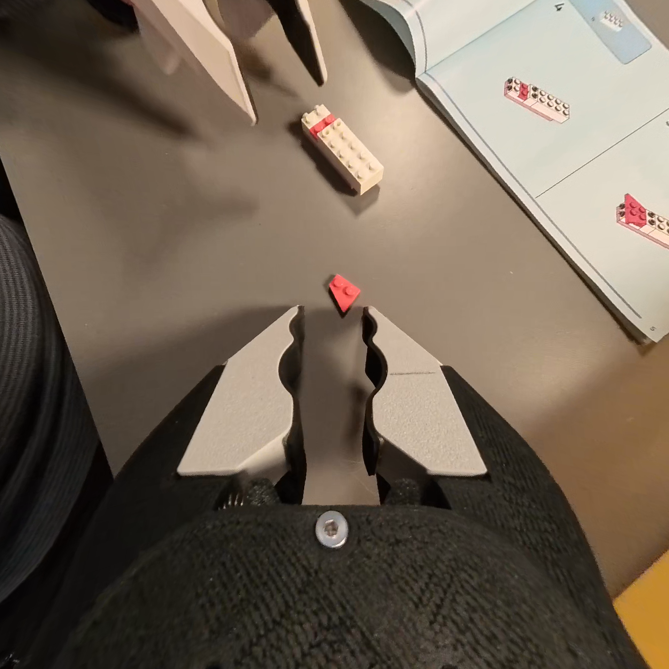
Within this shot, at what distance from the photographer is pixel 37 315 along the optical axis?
0.188 m

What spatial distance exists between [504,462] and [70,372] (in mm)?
270

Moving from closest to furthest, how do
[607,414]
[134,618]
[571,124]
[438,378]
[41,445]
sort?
[134,618] < [438,378] < [607,414] < [571,124] < [41,445]

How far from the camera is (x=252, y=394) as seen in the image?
0.083 meters

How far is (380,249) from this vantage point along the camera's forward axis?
160mm

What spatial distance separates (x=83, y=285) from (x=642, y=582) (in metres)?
0.323

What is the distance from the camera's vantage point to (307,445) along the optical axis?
148 millimetres

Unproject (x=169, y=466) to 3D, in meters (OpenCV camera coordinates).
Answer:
(-0.038, 0.030, 0.064)

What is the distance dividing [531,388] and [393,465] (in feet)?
0.380

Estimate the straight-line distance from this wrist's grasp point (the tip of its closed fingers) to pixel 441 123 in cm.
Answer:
13.1

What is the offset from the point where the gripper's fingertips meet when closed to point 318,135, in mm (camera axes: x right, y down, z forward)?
(-9, -98, 4)

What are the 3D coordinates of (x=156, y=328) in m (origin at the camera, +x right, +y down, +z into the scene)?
(-0.102, -0.003, 0.162)

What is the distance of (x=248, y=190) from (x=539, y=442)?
0.697 feet

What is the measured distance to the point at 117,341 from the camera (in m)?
0.162

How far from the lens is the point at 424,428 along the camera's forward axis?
73mm

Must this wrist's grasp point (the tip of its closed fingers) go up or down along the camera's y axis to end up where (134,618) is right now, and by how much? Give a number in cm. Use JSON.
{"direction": "down", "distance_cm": 5.5}

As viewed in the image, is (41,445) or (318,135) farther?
(41,445)

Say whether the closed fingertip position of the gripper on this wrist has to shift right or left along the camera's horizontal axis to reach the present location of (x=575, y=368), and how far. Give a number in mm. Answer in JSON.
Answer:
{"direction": "right", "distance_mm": 125}

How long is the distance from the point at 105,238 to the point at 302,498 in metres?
0.191

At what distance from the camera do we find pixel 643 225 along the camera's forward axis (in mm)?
151

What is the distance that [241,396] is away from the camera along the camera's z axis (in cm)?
8.3

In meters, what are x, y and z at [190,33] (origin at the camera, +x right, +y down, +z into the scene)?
(-0.061, -0.126, 0.118)

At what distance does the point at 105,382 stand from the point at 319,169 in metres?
0.175

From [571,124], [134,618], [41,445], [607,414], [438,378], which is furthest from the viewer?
[41,445]

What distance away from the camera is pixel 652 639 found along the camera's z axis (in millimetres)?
109

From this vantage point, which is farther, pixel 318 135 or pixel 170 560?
pixel 318 135

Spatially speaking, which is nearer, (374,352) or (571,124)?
(374,352)
